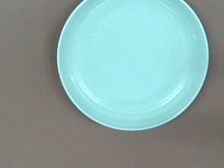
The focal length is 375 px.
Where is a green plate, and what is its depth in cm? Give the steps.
Pixel: (132, 56)
Edge pixels: (57, 57), (209, 57)
Apparent size = 209 - 57 = 152 px
Physical size ~ 19.9 cm
Distance from the camera = focal length * physical size / apparent size = 375 * 19.9 / 152 = 49.1 cm
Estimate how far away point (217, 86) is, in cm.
52.9
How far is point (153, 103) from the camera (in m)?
0.528
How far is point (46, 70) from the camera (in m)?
0.520
